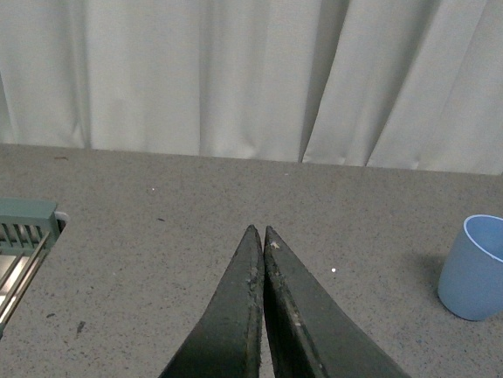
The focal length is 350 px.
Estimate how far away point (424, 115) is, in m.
0.60
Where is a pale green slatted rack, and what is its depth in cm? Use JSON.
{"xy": [1, 238], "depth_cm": 51.7}
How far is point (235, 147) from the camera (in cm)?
66.5
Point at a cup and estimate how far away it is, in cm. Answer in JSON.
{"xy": [471, 282], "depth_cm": 37.3}
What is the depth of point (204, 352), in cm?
5.8
